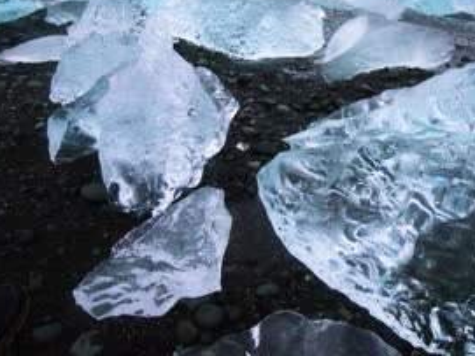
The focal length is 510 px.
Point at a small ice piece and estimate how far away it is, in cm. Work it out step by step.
Position in the image: (162, 260)
Endpoints: (86, 311), (228, 213)
Size in the image = √((228 - 86)² + (311 - 213)²) = 173 px
True size ≈ 32.6 cm
Depth = focal length × true size / size in the image = 510 × 32.6 / 173 = 96.1 cm
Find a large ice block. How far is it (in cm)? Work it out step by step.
Position in the image: (139, 113)
Endpoints: (81, 44), (197, 183)
Size in the image = √((197 - 81)² + (183 - 44)²) = 181 px
True size ≈ 44.1 cm
Depth = focal length × true size / size in the image = 510 × 44.1 / 181 = 124.3 cm
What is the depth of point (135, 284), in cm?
92.4
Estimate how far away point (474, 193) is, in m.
1.040
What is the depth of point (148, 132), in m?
1.199
